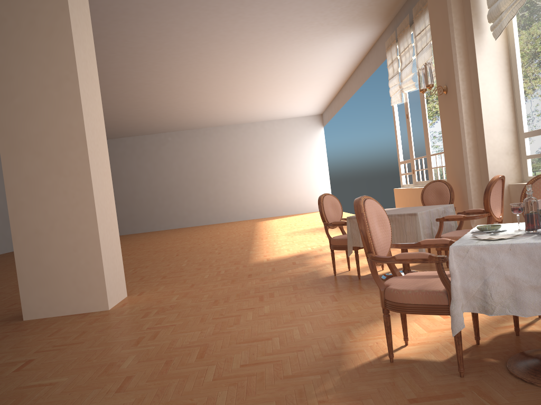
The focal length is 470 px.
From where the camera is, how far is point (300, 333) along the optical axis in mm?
3305

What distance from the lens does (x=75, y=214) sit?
4838mm

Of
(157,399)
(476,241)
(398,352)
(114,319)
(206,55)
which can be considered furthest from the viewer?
(206,55)

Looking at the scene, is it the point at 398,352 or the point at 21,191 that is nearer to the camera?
the point at 398,352

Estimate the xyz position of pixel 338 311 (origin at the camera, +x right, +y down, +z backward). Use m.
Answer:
(0.55, 0.83, -3.76)

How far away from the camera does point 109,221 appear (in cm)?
521

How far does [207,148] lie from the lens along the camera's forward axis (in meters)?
19.4

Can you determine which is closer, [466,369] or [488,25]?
[466,369]

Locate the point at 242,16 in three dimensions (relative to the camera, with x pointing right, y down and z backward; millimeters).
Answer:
(-471, -3210, -7814)

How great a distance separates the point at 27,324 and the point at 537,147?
5.37 m

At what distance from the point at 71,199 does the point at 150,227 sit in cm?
1495

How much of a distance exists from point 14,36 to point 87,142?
129cm

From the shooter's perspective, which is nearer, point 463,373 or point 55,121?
point 463,373

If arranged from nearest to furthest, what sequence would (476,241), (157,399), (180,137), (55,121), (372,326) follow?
(476,241) → (157,399) → (372,326) → (55,121) → (180,137)

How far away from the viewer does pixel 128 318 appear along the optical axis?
4.40m

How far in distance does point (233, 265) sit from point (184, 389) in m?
4.44

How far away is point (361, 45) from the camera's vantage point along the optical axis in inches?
405

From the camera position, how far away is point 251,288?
16.7 ft

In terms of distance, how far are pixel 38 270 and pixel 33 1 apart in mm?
2748

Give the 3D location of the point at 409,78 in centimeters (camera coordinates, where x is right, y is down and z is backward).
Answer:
(233, -219, -788)

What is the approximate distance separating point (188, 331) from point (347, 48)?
332 inches

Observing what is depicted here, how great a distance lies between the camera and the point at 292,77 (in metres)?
12.5

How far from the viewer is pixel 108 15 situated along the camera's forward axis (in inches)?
281
